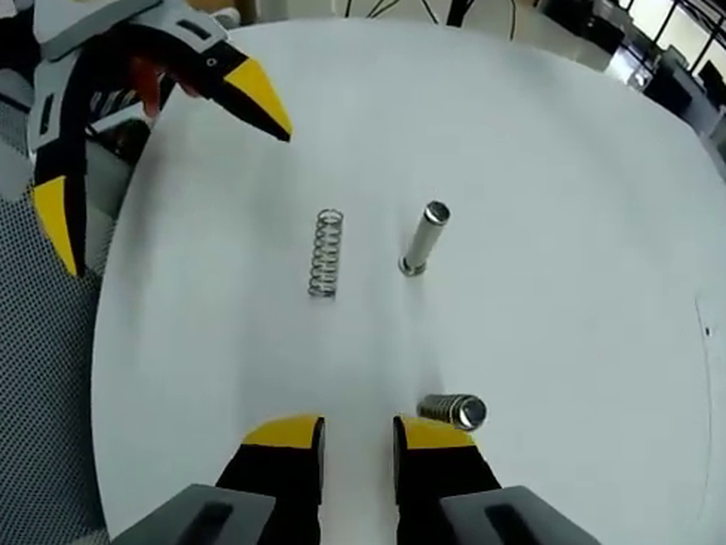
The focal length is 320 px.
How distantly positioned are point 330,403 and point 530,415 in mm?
121

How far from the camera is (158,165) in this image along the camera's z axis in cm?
21.3

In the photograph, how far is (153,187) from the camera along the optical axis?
0.667ft

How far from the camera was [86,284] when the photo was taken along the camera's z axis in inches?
6.82

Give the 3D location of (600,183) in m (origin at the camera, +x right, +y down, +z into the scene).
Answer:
(0.246, -0.093, 0.248)

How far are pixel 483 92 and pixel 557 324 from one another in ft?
0.811

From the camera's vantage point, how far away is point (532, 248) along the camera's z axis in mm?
205

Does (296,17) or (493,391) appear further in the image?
(296,17)

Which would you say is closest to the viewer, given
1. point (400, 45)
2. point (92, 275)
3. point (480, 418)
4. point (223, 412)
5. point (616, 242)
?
point (480, 418)

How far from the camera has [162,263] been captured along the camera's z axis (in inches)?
7.05

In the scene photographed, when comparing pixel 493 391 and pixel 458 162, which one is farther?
pixel 458 162

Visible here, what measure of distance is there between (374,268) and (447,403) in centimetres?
9.3

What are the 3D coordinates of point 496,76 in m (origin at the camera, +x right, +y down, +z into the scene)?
(0.164, -0.238, 0.304)

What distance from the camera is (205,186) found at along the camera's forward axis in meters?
0.205

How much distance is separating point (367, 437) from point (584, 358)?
15.6 centimetres

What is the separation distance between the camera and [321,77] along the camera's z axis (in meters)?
0.268

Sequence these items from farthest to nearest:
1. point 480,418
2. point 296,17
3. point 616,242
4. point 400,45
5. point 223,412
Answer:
point 296,17 → point 400,45 → point 616,242 → point 223,412 → point 480,418

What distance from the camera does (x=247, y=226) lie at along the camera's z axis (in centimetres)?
19.4

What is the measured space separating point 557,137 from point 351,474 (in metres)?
0.352

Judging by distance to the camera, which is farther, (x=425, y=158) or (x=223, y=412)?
(x=425, y=158)

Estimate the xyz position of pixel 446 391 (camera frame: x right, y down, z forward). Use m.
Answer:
(0.047, 0.065, 0.162)

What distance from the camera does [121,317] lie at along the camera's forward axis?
16.1cm

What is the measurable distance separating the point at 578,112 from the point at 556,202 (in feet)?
0.677
